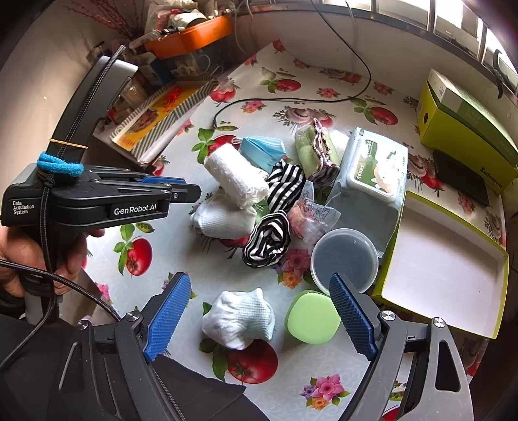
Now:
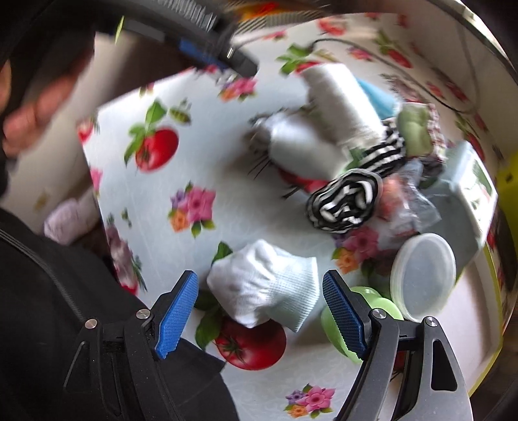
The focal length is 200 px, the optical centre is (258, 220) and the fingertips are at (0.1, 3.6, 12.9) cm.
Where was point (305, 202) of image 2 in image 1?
[244, 254]
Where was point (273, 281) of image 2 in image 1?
[236, 313]
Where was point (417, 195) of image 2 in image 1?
[317, 207]
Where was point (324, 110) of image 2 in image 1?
[225, 188]
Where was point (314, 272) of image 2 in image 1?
[259, 297]
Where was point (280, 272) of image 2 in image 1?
[238, 305]
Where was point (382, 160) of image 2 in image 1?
[284, 196]
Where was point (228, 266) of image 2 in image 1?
[209, 315]
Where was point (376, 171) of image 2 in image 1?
[281, 208]
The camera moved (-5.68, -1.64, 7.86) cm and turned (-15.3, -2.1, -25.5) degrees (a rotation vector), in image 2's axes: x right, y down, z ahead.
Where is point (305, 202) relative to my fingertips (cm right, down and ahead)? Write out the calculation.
Same point in image 1: (244, 254)
Lens distortion: small
Without the rotation = (244, 254) rotated by (15.3, 2.1, 25.5) degrees = (250, 194)
Parallax in x = 250 - 305 = -55 px
Pixels from centre = 250 - 258 = -8 px
Depth = (focal length · move right - pixels from centre · move ahead) / parallax = (200 · (-5.68) - (-8) · 7.86) / (-55) = (-1136 - (-62.88)) / (-55) = -1073.12 / (-55) = 19.5 cm
Right of the camera = (x - centre x) · depth / focal length = (305 - 258) · 19.5 / 200 = 4.6 cm
Down from the camera = (y - centre y) · depth / focal length = (202 - 220) · 19.5 / 200 = -1.8 cm
From the fingertips = (right, down, depth) - fingertips = (4.6, -1.8, 19.5) - (0.1, 3.6, 12.9) = (4.5, -5.4, 6.6) cm
Is that point where the fingertips would close? no
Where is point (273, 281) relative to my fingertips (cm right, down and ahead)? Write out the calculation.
Same point in image 1: (236, 313)
Lens distortion: too large to triangulate
Depth ≈ 14.1 cm
Right of the camera ≈ 1.1 cm
Down from the camera ≈ 4.5 cm
From the fingertips = (right, down, depth) - fingertips = (1.1, 4.5, 14.1) - (0.1, 3.6, 12.9) = (1.0, 0.9, 1.2) cm
Is that point where the fingertips would close? maybe
